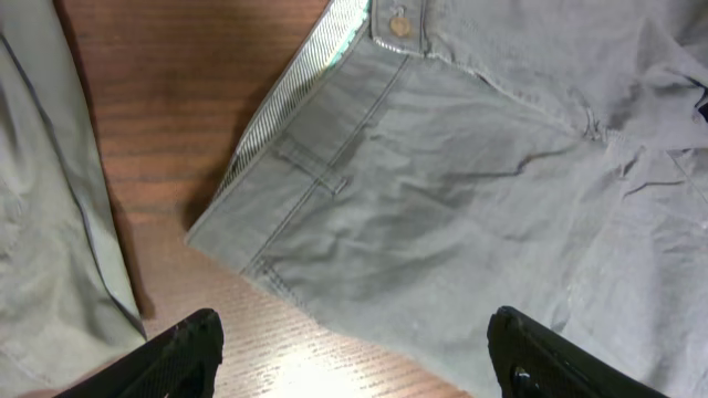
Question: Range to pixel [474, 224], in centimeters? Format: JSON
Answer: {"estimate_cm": 27.3}

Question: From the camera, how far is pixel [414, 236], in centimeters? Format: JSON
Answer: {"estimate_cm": 25.8}

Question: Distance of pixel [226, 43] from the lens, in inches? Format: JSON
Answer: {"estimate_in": 8.8}

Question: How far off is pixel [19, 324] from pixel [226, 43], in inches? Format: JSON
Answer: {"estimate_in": 7.0}

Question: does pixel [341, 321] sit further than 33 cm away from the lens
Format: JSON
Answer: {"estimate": false}

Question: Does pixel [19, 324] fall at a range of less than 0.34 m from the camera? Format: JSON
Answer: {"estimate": true}

